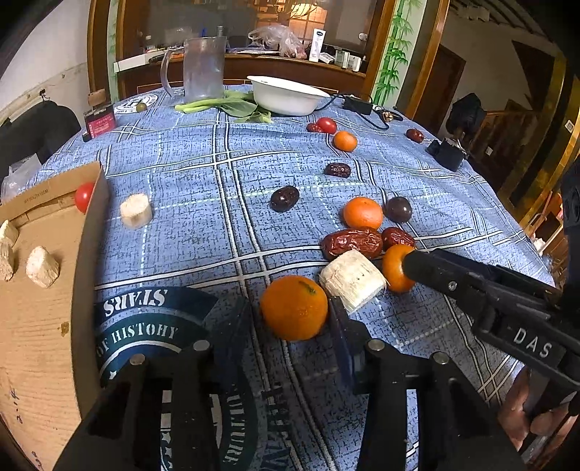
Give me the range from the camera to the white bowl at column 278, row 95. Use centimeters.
29.7
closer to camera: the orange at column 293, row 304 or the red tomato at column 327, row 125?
orange
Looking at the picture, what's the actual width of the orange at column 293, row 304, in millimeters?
33
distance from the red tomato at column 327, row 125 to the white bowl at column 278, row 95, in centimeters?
9.2
